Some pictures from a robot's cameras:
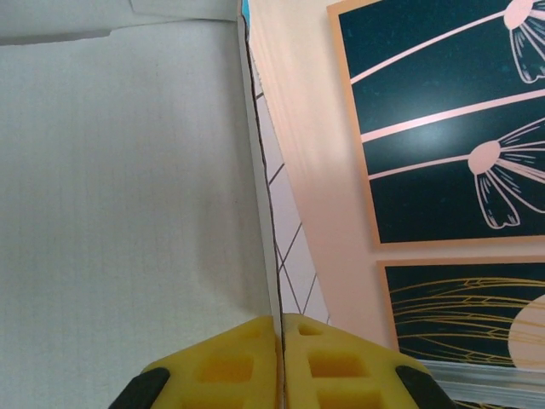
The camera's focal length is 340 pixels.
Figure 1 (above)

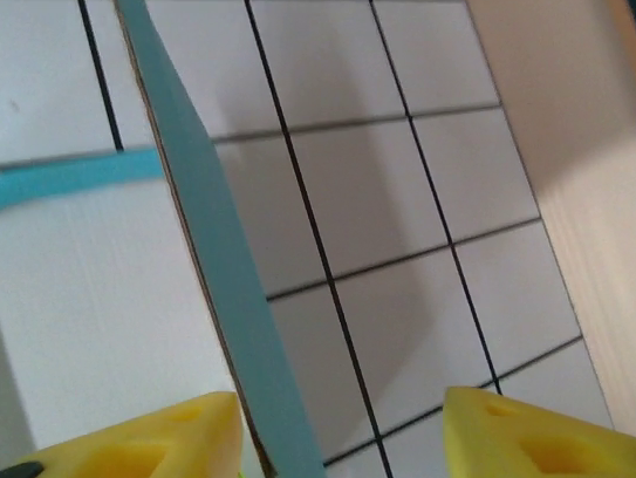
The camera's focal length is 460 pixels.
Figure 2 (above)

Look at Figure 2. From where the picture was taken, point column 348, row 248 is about 29.8cm away.
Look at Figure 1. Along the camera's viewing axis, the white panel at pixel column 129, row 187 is 13.0cm out.
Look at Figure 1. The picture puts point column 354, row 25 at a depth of 36.6cm.
